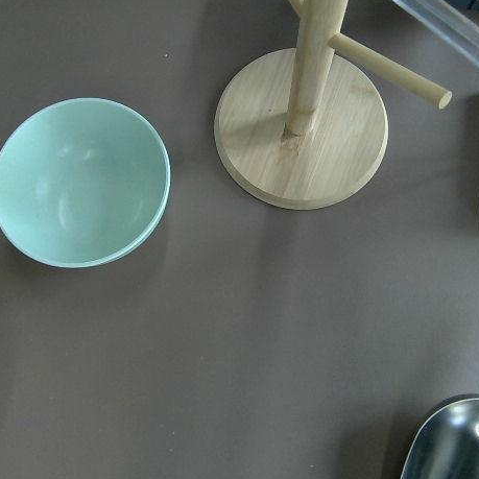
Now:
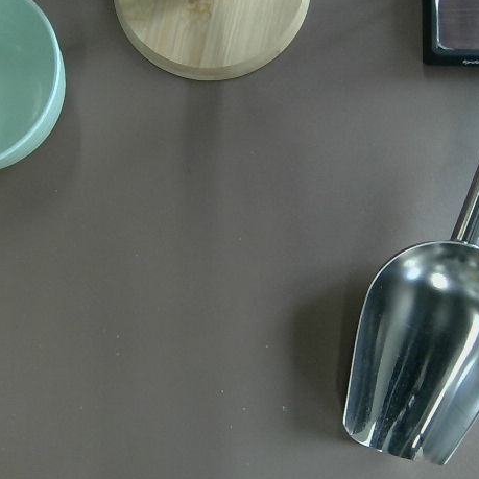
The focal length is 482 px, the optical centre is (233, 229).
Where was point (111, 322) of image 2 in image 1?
[169, 419]
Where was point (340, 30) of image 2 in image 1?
[409, 182]
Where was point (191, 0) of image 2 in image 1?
[282, 138]
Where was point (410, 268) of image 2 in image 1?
[457, 415]
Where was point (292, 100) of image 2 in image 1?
[360, 237]
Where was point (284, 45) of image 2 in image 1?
[358, 188]
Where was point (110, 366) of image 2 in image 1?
[162, 461]
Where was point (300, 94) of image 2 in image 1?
[367, 233]
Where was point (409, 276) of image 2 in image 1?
[455, 421]
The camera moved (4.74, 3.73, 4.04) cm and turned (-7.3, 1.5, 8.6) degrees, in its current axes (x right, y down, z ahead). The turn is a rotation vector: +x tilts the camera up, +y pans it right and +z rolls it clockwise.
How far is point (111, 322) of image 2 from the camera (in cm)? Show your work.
Same point in image 1: (169, 419)
Lens distortion: small
With the camera's turn undone = (169, 419) rotated by (7.3, -1.5, -8.6) degrees = (183, 360)
Shift in x = 183 - 111 = 72 px
Pixels from centre = 183 - 233 = -50 px
Depth = (focal length * move right - pixels from centre * move ahead) / shift = (482 * 4.74 - (-50) * 4.04) / 72 = (2284.68 - (-202)) / 72 = 2486.68 / 72 = 34.5 cm
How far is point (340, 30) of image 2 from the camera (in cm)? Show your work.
Same point in image 1: (409, 182)
Lens distortion: small
With the camera's turn undone = (409, 182) rotated by (7.3, -1.5, -8.6) degrees = (385, 94)
Shift in y = 94 - 30 = 64 px
Pixels from centre = 94 - 229 = -135 px
Depth = (focal length * move down - pixels from centre * move ahead) / shift = (482 * 3.73 - (-135) * 4.04) / 64 = (1797.86 - (-545.4)) / 64 = 2343.26 / 64 = 36.6 cm
